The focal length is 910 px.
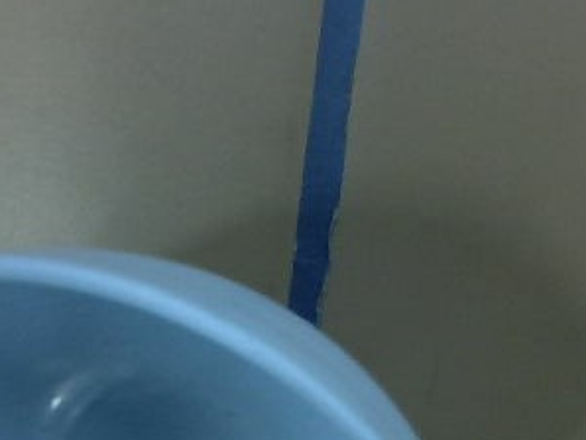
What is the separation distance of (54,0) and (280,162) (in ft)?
0.22

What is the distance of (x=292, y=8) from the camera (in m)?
0.24

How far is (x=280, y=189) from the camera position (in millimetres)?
236

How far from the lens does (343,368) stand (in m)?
0.19

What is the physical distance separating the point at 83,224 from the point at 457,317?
0.321 feet

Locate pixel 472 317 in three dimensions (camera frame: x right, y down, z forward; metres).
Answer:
(0.047, 0.025, 0.233)

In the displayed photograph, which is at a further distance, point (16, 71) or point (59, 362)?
point (16, 71)

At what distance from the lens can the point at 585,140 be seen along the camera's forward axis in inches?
9.11

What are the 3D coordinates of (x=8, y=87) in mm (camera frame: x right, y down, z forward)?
(-70, -32, 240)

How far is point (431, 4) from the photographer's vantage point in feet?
0.77

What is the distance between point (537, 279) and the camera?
23.2cm

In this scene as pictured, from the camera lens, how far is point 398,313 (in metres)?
0.23

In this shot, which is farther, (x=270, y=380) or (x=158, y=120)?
(x=158, y=120)

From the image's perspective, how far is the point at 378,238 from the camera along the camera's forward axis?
0.769ft

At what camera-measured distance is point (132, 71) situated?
239mm

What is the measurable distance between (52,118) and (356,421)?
0.12 metres

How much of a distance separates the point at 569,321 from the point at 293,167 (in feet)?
0.27

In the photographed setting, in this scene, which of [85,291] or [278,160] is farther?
[278,160]

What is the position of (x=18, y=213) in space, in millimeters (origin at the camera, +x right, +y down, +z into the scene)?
(-68, -1, 240)
